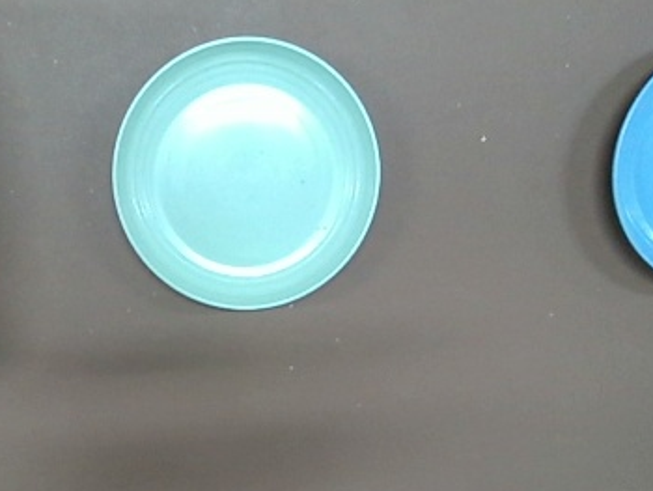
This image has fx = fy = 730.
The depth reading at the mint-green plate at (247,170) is 21.9 inches.
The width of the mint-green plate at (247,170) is 7.8 inches.
